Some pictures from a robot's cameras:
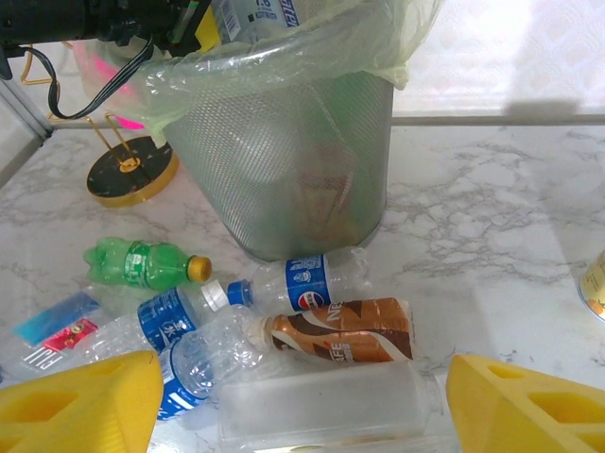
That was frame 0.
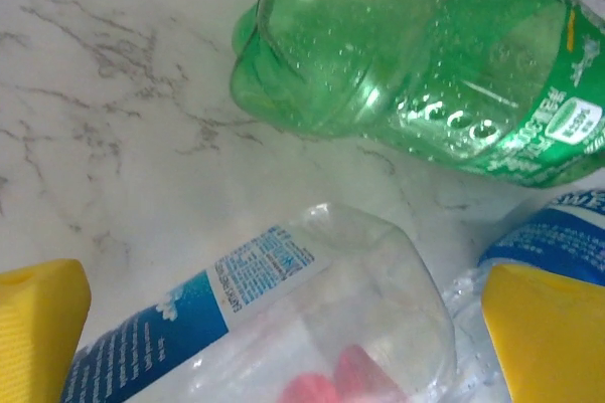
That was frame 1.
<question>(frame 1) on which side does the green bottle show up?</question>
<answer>right</answer>
